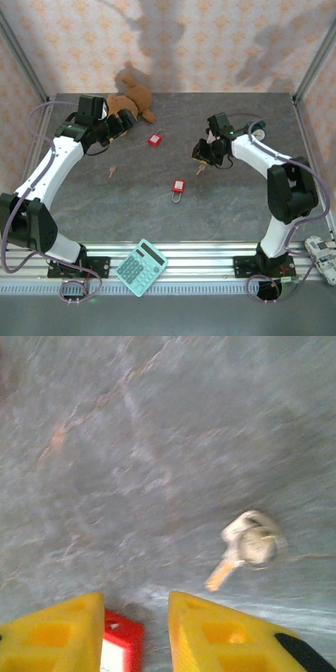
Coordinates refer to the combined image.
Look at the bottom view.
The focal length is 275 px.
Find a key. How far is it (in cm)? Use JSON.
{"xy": [244, 544], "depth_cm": 14.2}
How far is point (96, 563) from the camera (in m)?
0.197
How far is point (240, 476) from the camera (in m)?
0.137
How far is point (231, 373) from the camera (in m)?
0.129
